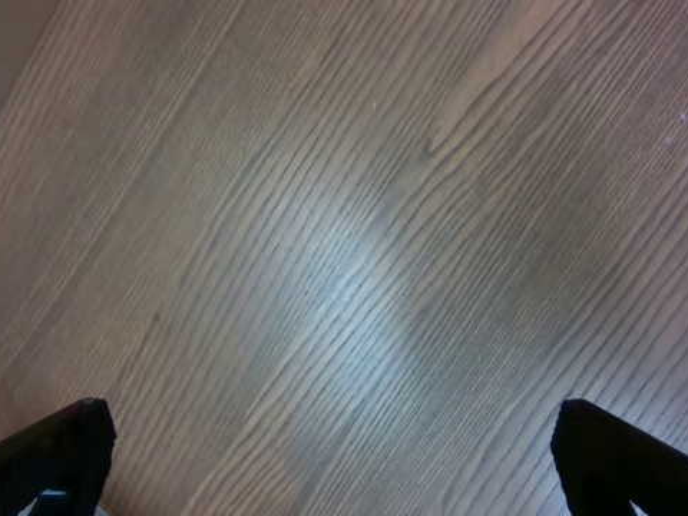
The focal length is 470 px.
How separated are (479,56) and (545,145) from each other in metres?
0.087

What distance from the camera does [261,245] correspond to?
39.6 centimetres

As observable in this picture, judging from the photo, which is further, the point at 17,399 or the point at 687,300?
the point at 17,399

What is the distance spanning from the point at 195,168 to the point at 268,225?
0.086 metres

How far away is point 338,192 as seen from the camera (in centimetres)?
38.5

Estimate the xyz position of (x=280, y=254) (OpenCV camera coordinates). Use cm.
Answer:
(-5.4, -0.3, 39.3)

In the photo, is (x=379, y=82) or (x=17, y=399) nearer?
(x=379, y=82)

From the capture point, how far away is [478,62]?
368 millimetres

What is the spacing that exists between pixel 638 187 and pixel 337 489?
331mm

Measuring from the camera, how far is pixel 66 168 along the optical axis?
0.429m

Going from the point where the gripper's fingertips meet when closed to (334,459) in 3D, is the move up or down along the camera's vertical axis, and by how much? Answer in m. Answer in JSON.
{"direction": "down", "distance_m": 0.131}

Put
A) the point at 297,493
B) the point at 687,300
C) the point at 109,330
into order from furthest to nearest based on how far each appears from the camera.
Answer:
1. the point at 109,330
2. the point at 297,493
3. the point at 687,300

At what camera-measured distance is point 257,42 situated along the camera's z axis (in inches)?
15.73

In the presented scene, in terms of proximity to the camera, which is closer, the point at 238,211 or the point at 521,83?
the point at 521,83

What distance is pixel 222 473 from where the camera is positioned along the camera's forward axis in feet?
1.307

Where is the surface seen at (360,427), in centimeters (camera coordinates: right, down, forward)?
(1.3, 13.8, 37.9)

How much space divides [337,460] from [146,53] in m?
0.397

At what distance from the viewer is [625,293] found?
34.9 cm

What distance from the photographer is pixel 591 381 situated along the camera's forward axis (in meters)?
0.352

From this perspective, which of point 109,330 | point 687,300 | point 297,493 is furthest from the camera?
point 109,330

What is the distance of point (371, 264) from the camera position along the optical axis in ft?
1.246

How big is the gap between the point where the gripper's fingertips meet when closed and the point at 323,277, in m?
0.292

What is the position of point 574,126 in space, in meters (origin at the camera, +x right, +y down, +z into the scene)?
(0.173, -0.099, 0.356)

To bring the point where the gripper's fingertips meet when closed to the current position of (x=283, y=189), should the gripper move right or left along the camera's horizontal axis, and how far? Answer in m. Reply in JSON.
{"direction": "left", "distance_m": 0.048}

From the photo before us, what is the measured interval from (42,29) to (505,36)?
0.426 m

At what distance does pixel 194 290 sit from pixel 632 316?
13.74 inches

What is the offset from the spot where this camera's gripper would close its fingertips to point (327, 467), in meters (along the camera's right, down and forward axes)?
(-0.010, 0.139, 0.288)
